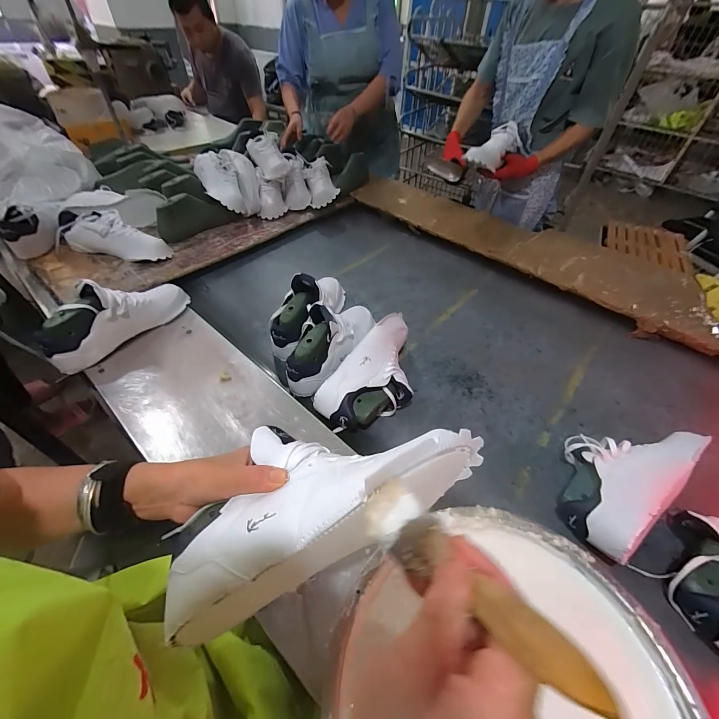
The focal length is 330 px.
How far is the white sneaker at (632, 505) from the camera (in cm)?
53.4
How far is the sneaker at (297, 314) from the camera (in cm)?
77.1
